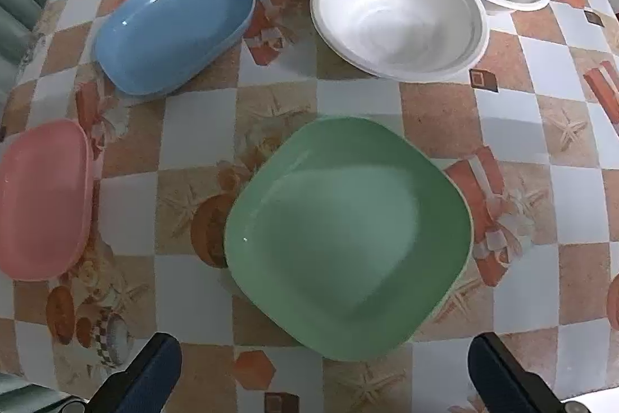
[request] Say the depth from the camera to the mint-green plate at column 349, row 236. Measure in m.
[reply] 0.235 m
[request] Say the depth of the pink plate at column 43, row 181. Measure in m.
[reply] 0.243 m
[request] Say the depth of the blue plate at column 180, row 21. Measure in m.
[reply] 0.256 m
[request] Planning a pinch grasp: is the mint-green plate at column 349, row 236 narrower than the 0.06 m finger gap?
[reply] No
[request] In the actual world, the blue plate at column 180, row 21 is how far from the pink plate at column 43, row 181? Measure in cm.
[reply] 19.9 cm
